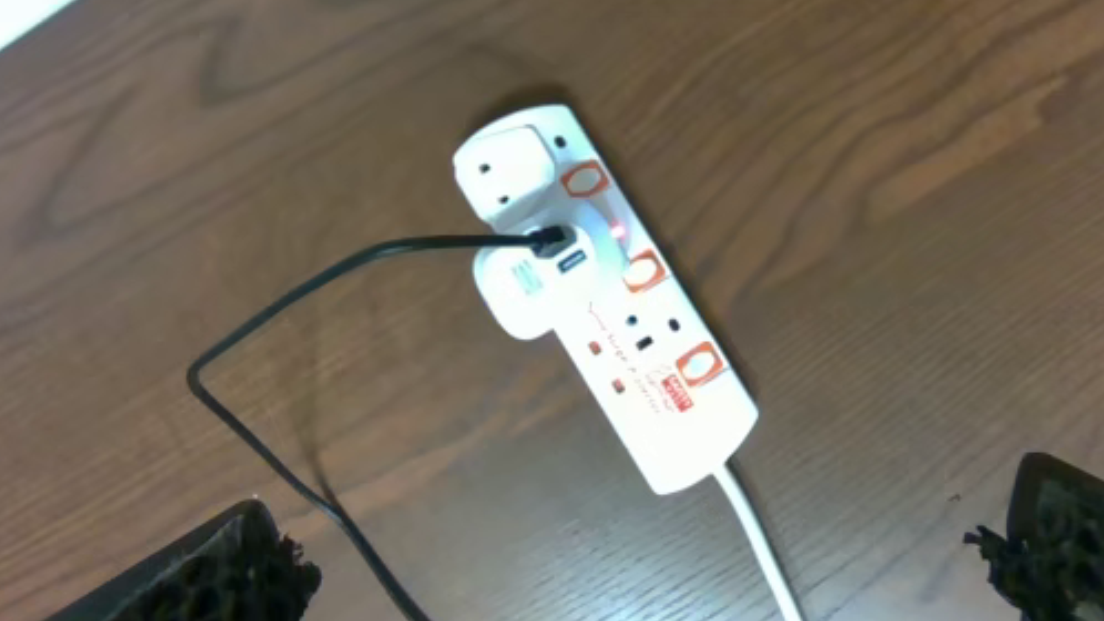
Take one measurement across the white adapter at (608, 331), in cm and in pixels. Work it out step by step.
Real size ≈ 20.5 cm
Endpoints: (481, 132), (701, 478)
Size in pixels = √((701 − 481)² + (478 − 132)²) = 410 px
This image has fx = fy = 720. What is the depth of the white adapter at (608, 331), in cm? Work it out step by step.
Depth = focal length × real size ÷ size in pixels = 720 × 20.5 ÷ 410 = 36.0 cm
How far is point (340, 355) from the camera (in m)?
0.399
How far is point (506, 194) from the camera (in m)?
0.361
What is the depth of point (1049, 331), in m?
0.362
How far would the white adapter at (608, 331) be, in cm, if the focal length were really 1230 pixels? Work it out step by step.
Depth = focal length × real size ÷ size in pixels = 1230 × 20.5 ÷ 410 = 61.5 cm
